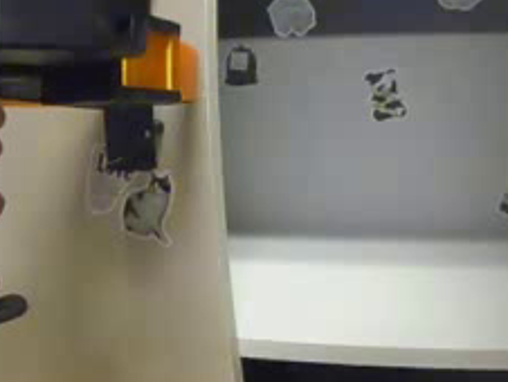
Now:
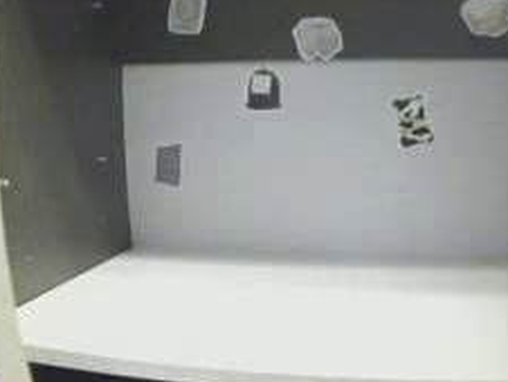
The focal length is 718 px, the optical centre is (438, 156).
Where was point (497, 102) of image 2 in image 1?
[470, 75]
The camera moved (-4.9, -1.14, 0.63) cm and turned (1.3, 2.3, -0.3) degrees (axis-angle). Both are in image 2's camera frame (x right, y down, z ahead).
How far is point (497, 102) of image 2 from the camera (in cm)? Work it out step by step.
Match in image 1: (470, 75)
Lens distortion: too large to triangulate
Estimated depth ≈ 59.7 cm
